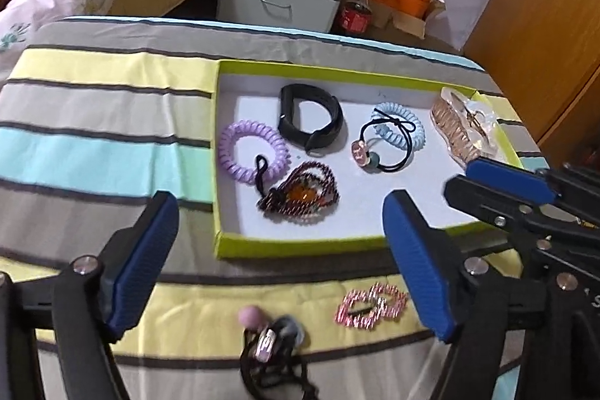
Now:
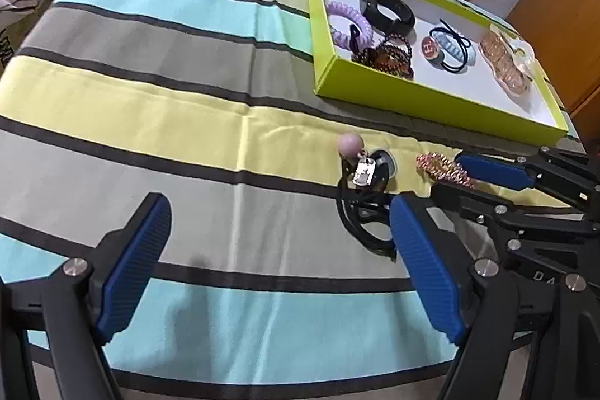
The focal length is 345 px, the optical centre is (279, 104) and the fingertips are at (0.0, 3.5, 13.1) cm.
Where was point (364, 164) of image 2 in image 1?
[263, 340]
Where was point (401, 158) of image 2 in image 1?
[317, 310]
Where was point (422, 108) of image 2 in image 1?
[343, 248]
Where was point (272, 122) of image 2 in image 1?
[168, 302]
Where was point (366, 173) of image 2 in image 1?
[265, 351]
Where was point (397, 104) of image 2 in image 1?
[309, 253]
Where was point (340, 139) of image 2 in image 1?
[240, 313]
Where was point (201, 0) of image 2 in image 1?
[95, 152]
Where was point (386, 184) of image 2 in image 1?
[292, 352]
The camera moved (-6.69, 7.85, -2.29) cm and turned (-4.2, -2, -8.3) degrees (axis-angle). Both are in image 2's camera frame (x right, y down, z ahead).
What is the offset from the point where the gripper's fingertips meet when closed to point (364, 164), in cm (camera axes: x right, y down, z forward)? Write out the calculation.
In image 1: (263, 340)
Lens distortion: too large to triangulate
Depth by eye ≈ 18.5 cm
Right of the camera ≈ 4.7 cm
Down from the camera ≈ 3.3 cm
Offset = (right, down, depth) - fingertips = (4.7, 3.3, 18.5) - (0.0, 3.5, 13.1) = (4.7, -0.2, 5.4) cm
Between the fingers? no
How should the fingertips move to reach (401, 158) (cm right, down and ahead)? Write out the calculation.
In image 1: (317, 310)
Lens distortion: too large to triangulate
Depth by eye ≈ 21.0 cm
Right of the camera ≈ 7.9 cm
Down from the camera ≈ 3.4 cm
Offset = (right, down, depth) - fingertips = (7.9, 3.4, 21.0) - (0.0, 3.5, 13.1) = (7.9, -0.1, 7.9) cm
Between the fingers? no
